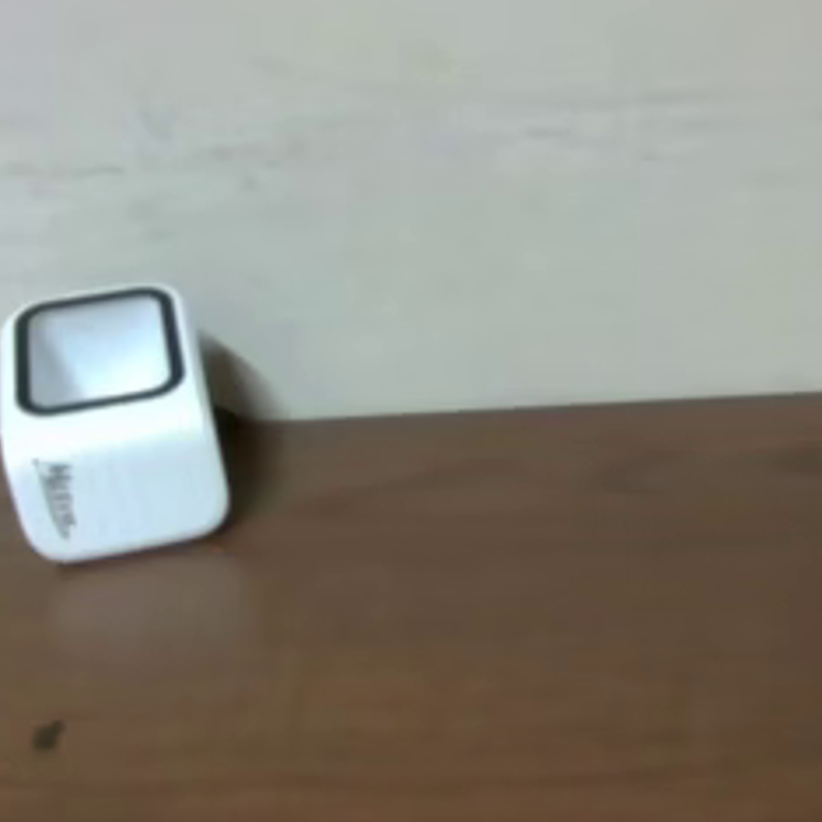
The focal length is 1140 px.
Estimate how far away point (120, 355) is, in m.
0.508
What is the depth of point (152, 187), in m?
0.555
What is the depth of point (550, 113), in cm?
53.5
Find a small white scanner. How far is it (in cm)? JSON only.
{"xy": [117, 473], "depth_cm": 47.6}
